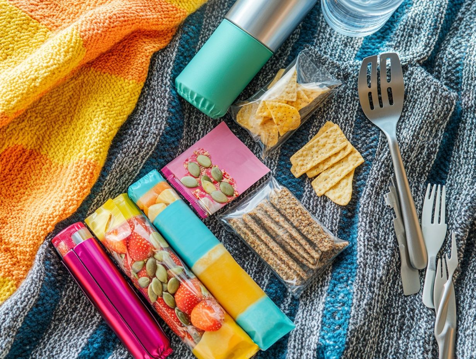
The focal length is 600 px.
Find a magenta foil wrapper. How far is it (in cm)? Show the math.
Pixel: (111, 293)
Endpoints: (63, 229), (161, 358)
Apparent size = √((161 − 63)² + (358 − 229)²) = 162 px
Actual size ≈ 15.6 cm
Depth = focal length × actual size / apparent size = 600 × 15.6 / 162 = 57.8 cm
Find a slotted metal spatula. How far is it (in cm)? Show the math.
Pixel: (386, 121)
Endpoints: (375, 56), (420, 268)
Apparent size = √((420 − 375)² + (268 − 56)²) = 217 px
Actual size ≈ 22.5 cm
Depth = focal length × actual size / apparent size = 600 × 22.5 / 217 = 62.2 cm
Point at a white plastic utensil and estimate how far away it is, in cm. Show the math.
Pixel: (432, 237)
Endpoints: (429, 307), (435, 184)
Apparent size = √((435 − 429)² + (307 − 184)²) = 123 px
Actual size ≈ 12.5 cm
Depth = focal length × actual size / apparent size = 600 × 12.5 / 123 = 61.0 cm
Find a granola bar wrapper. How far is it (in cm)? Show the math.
Pixel: (211, 262)
Endpoints: (139, 180), (279, 338)
Apparent size = √((279 − 139)² + (338 − 180)²) = 211 px
Actual size ≈ 20.8 cm
Depth = focal length × actual size / apparent size = 600 × 20.8 / 211 = 59.1 cm
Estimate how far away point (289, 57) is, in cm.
64.5
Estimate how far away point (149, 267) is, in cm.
58.5
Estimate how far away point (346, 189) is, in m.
0.62
